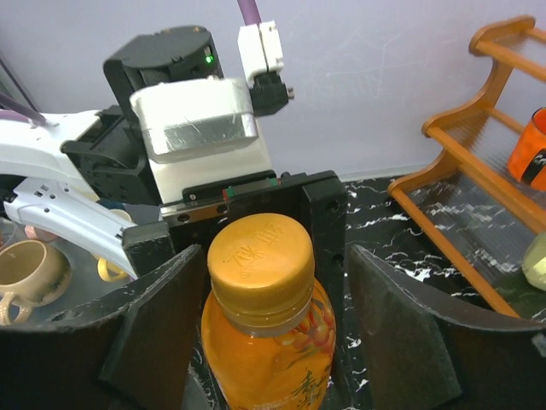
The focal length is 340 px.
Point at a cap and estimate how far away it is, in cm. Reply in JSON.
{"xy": [260, 260], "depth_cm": 11.5}
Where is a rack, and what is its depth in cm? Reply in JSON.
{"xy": [479, 136], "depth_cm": 63.1}
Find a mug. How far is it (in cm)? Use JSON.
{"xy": [35, 269], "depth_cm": 54.9}
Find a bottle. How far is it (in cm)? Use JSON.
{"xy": [268, 324], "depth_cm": 12.0}
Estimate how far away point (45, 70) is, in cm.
54.1
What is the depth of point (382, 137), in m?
0.717
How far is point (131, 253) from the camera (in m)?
0.144
